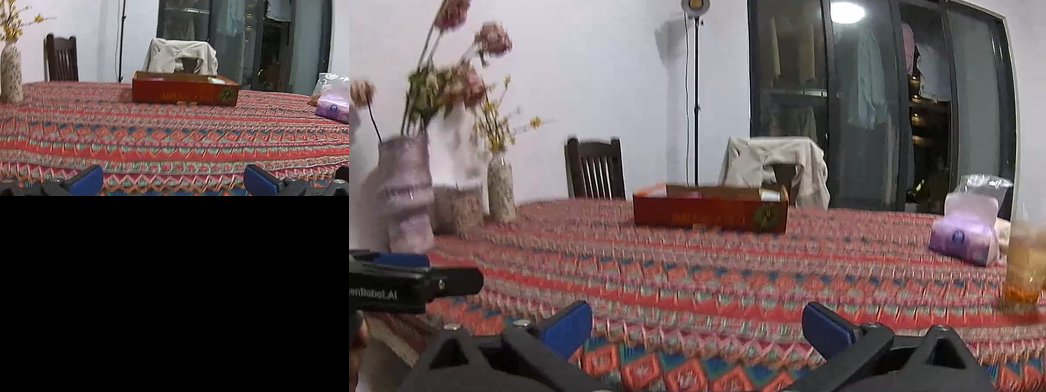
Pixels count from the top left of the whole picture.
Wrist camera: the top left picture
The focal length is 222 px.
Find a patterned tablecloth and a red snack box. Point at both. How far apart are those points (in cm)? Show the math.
Patterned tablecloth: pixel (164, 140), depth ≈ 39.8 cm
Red snack box: pixel (184, 92), depth ≈ 65.6 cm
Gap in the image plane ≈ 12.2 cm
Depth gap = 65.6 - 39.8 = 25.8 cm
Straight-line distance = sqrt(gap in the image plane^2 + depth gap^2) = sqrt(12.2^2 + 25.8^2) = 28.5 cm
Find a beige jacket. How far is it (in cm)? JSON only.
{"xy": [180, 57], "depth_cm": 159.0}
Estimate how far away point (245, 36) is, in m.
2.36
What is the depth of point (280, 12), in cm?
236.0
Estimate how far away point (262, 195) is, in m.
0.11
